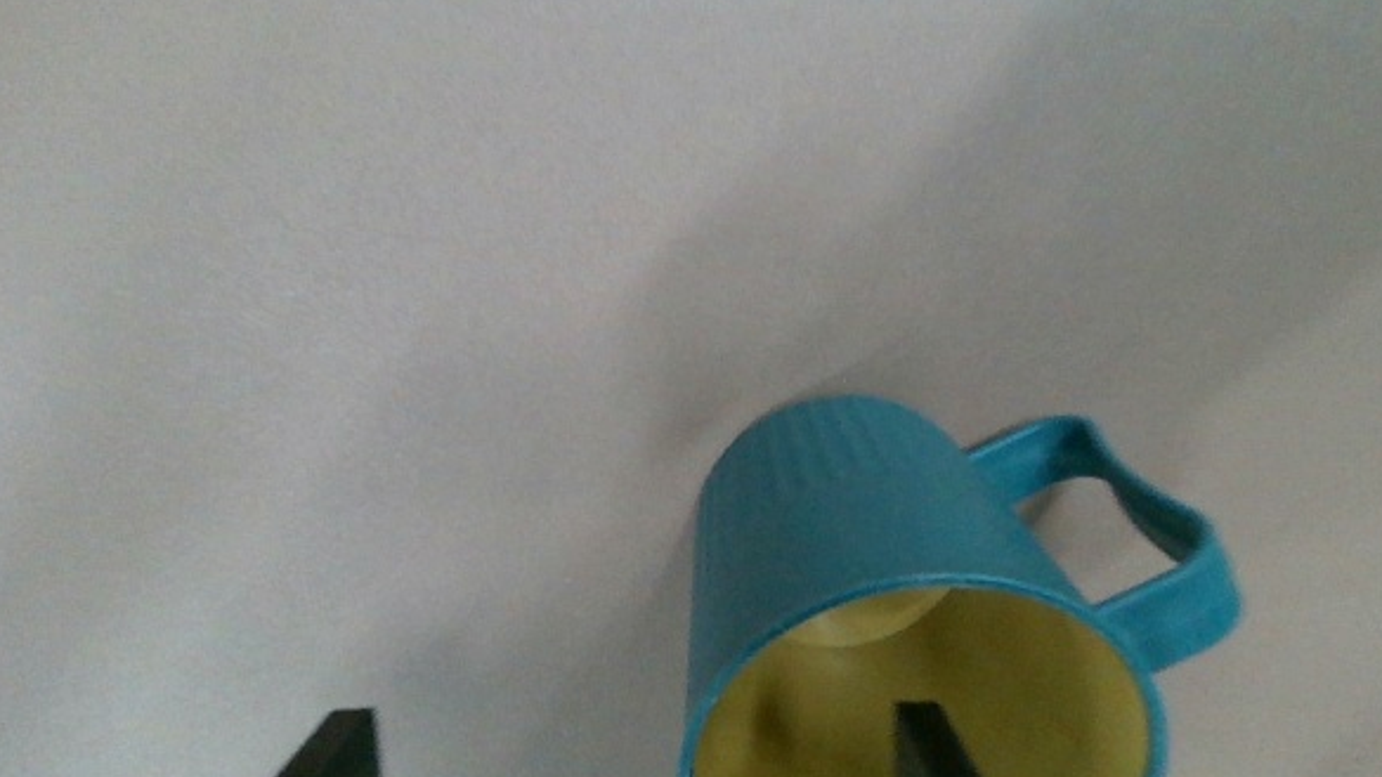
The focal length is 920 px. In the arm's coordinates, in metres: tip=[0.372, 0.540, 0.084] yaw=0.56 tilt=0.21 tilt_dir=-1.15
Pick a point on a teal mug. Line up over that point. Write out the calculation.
Teal mug: pixel (870, 570)
Spot straight below the gripper: (664, 521)
Gap right in the picture ~ 0.038 m
Gap up in the picture ~ 0.034 m (measured in the arm's xy plane; from this camera angle, the point appears below the landing spot)
Picture right, in the arm's axes = (cos(yaw), sin(yaw)) = (cos(0.56), sin(0.56)) = (0.847, 0.531)
Picture up, in the arm's axes = (-sin(yaw), cos(yaw)) = (-0.531, 0.847)
Move = gap right * picture right + gap up * picture up = 0.038 * (0.847, 0.531) + 0.034 * (-0.531, 0.847) = (0.014, 0.049) m
Target = tip + move = (0.372, 0.540) + (0.014, 0.049) = (0.386, 0.589) m
Distance to move = sqrt(0.014**2 + 0.049**2) = 0.051 m
Lined up to begin with (within 0.02 m)? 0.051 >= 0.02, so no
